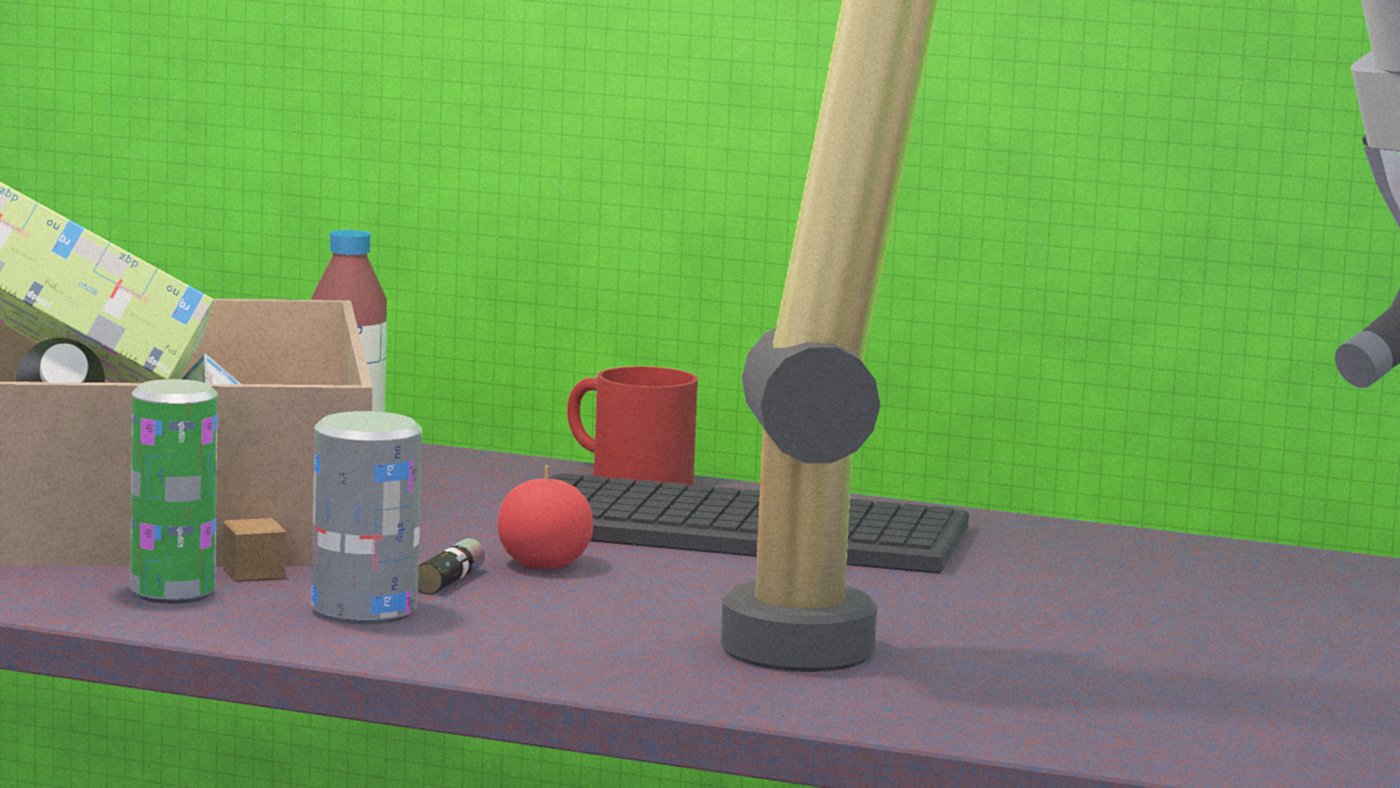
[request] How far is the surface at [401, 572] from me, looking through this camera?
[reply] 2.23 m
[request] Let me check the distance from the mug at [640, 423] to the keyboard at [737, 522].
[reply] 0.16 m
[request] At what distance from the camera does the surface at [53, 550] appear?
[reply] 2.33 m
